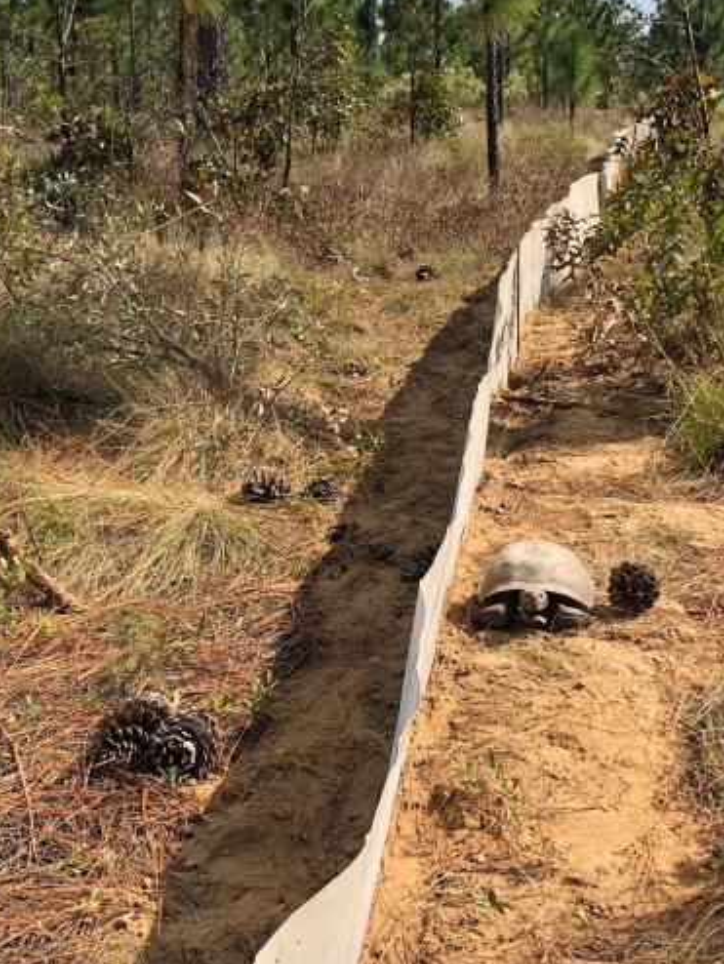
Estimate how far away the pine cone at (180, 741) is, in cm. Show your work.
Edges: (185, 710), (185, 781)
Physical size ≈ 18.0 cm
Apparent size = 781 - 710 = 71 px
Focal length ≈ 1310 px
Depth = focal length * physical size / apparent size = 1310 * 18.0 / 71 = 332.1 cm
